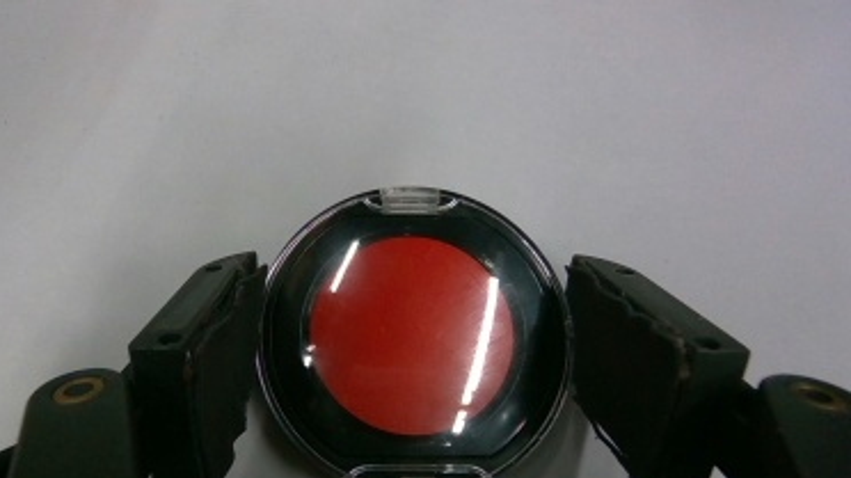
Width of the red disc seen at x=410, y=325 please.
1.4 in.

